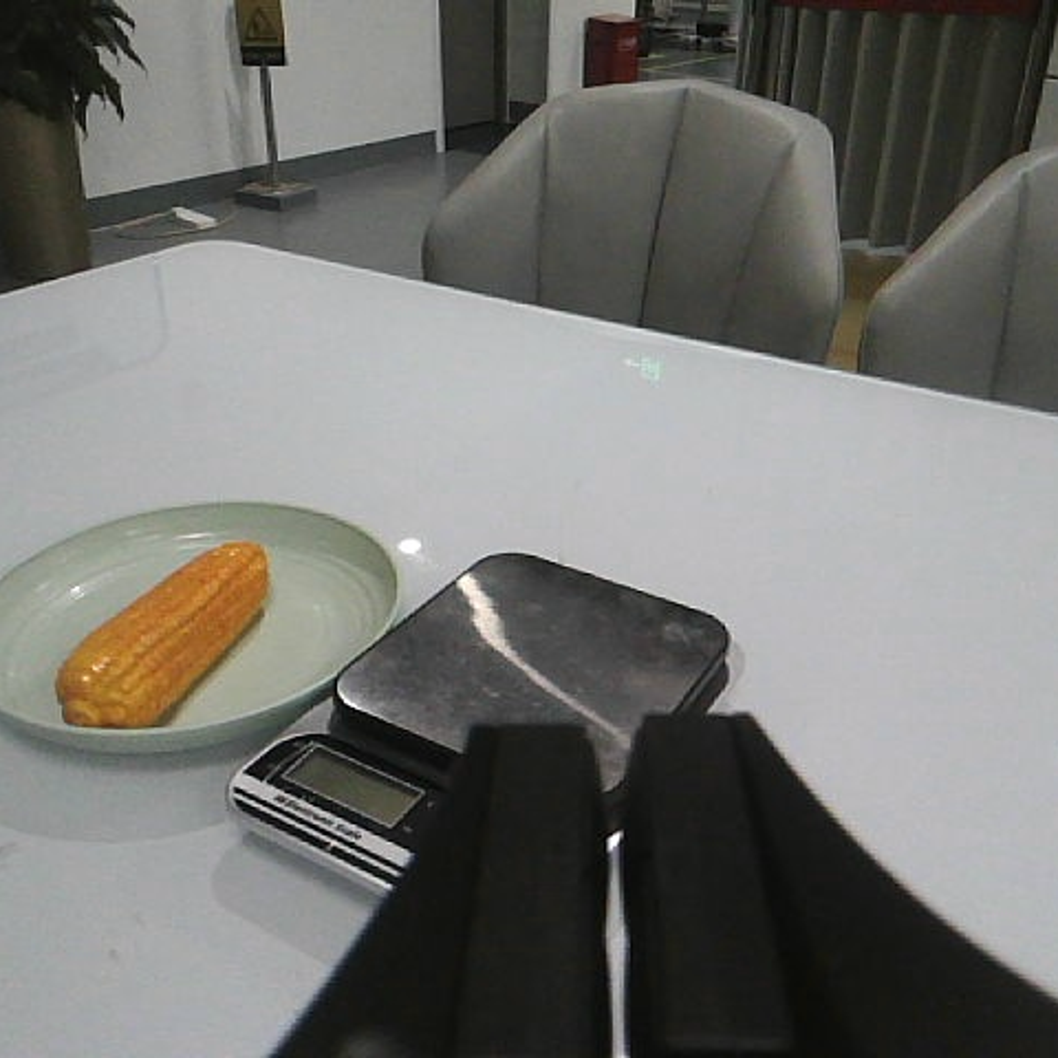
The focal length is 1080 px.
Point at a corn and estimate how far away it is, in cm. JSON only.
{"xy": [133, 671], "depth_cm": 45.5}
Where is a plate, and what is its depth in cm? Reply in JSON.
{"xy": [333, 596], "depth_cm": 56.6}
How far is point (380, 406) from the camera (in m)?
0.804
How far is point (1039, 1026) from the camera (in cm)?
6.7
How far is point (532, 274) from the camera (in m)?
1.280
